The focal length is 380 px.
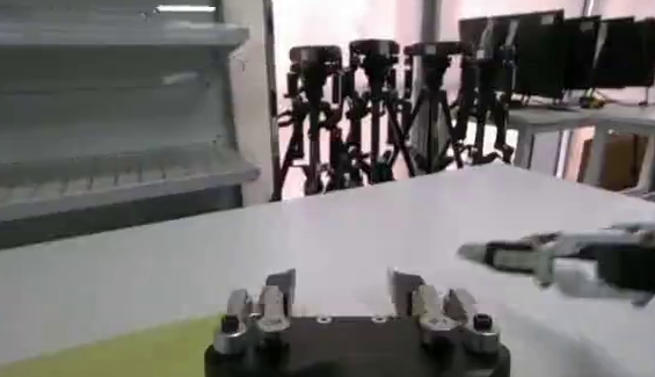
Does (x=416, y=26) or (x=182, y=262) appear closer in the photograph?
(x=182, y=262)

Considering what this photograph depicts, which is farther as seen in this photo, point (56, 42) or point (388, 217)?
point (56, 42)

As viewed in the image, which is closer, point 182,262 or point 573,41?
point 182,262

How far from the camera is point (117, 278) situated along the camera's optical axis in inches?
16.15

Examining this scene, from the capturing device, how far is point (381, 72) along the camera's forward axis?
1.361 m

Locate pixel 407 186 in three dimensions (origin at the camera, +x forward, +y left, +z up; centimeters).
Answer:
(70.9, -14.7, 0.4)

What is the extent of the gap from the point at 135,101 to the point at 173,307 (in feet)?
3.389

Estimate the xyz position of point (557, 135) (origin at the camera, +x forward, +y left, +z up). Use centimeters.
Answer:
(261.2, -156.0, 36.2)

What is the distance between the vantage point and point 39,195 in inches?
34.46

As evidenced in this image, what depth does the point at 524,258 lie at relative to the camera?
25.2cm

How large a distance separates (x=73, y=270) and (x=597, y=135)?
1.895 metres

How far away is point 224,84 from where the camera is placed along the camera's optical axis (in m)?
1.310

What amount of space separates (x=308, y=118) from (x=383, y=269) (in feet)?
3.138

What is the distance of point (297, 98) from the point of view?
52.21 inches

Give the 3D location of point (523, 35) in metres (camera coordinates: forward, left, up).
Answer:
(1.707, -0.872, 0.682)

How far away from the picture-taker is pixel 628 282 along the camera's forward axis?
224 millimetres

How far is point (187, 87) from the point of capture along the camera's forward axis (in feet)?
4.130

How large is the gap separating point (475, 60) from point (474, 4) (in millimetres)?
641

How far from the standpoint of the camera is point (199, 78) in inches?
49.97

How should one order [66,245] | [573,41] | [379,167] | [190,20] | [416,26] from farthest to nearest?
[416,26] > [573,41] > [379,167] > [190,20] > [66,245]

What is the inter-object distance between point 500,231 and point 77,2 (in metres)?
1.274

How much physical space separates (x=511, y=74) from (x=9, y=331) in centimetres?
159.4

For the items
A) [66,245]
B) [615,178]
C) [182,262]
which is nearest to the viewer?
[182,262]
